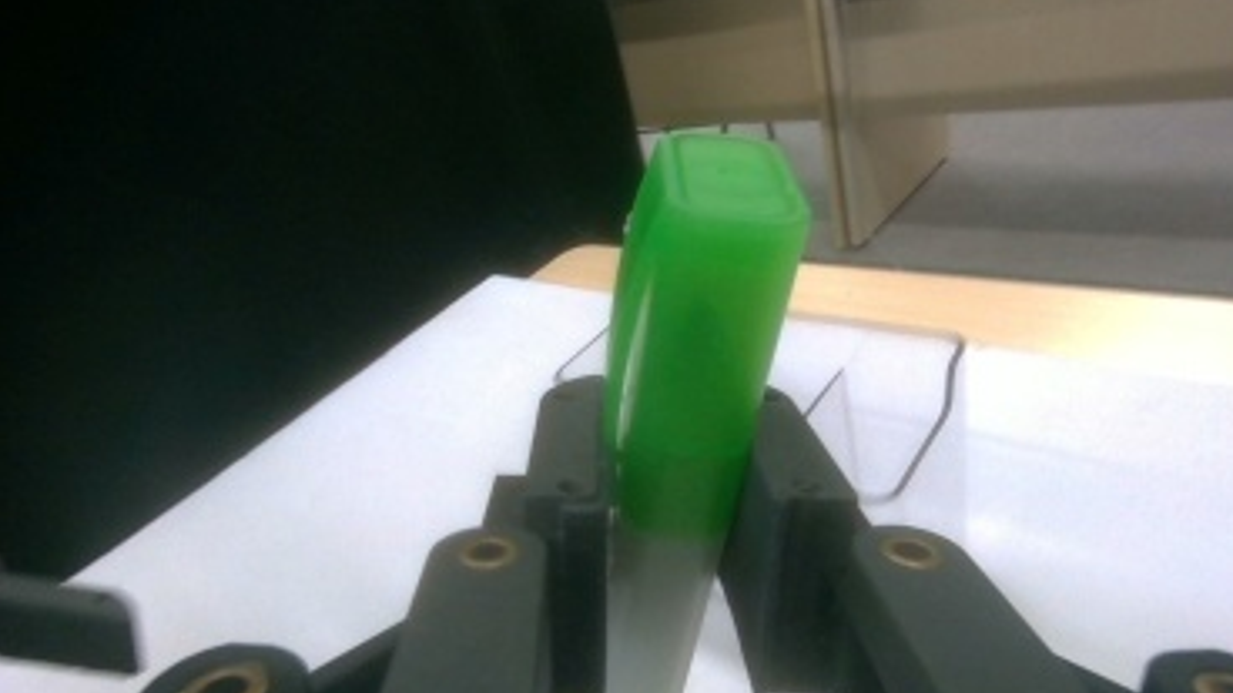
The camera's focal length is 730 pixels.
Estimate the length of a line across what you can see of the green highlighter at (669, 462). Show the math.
Physical size: about 1.6 cm
Edge pixels: (609, 447), (742, 482)
Apparent size = sqrt((742 - 609)^2 + (482 - 447)^2) = 138 px
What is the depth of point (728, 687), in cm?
26.1
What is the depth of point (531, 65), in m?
1.27
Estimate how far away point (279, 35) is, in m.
1.00
